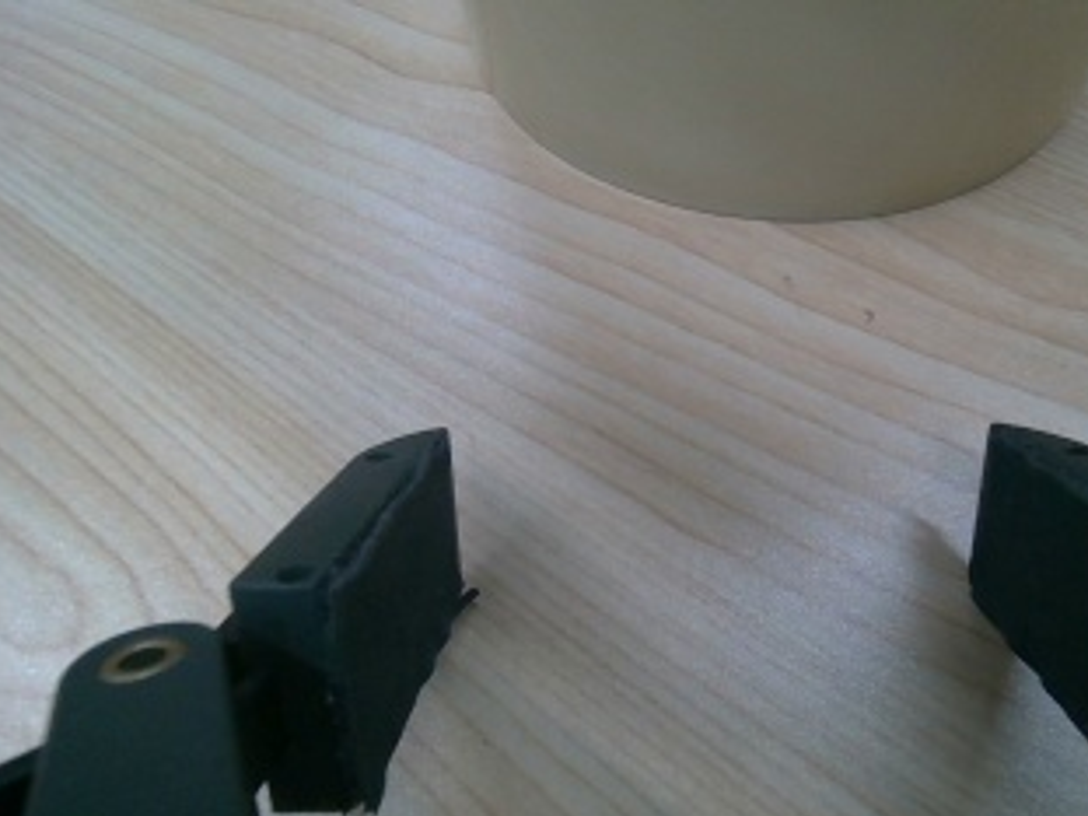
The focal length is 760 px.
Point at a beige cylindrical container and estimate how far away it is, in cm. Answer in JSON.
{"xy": [771, 110], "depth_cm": 11.8}
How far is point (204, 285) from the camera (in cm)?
13.1
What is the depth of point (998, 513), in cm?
8.5
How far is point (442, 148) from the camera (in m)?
0.148
